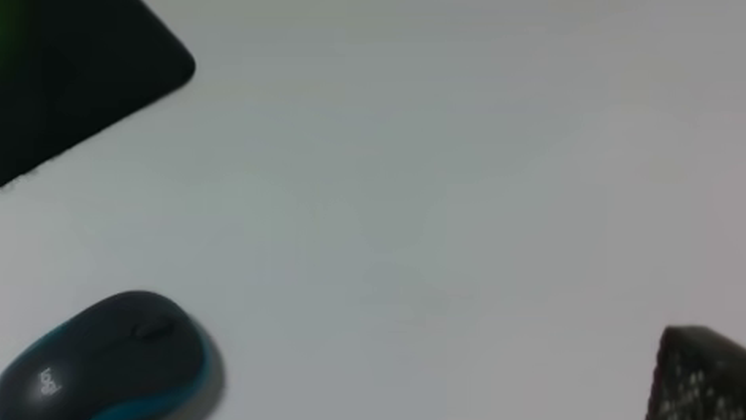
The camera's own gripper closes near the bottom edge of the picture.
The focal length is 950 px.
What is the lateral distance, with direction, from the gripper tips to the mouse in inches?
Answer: left: 2.2
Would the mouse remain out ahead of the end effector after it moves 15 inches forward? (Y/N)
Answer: N
